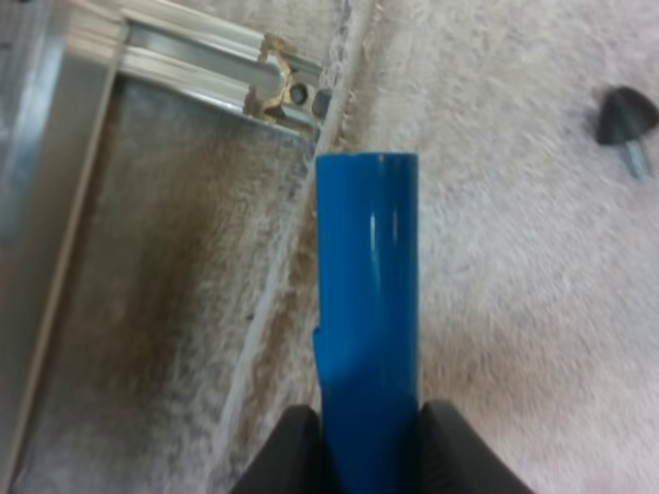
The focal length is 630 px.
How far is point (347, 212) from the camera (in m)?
0.090
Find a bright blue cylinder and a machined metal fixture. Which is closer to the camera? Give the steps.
Bright blue cylinder: at (367, 334), depth ≈ 9.2 cm
Machined metal fixture: at (65, 48), depth ≈ 16.2 cm
Depths: 9.2 < 16.2
Closer to the camera: bright blue cylinder
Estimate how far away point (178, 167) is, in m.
0.215
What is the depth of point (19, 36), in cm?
15.4
